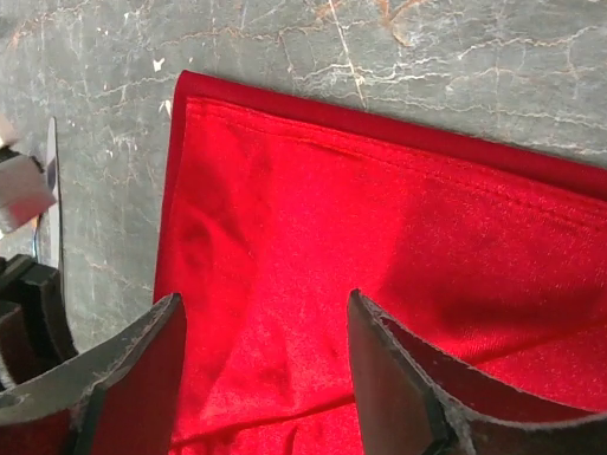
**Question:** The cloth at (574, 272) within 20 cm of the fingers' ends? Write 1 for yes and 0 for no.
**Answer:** 1

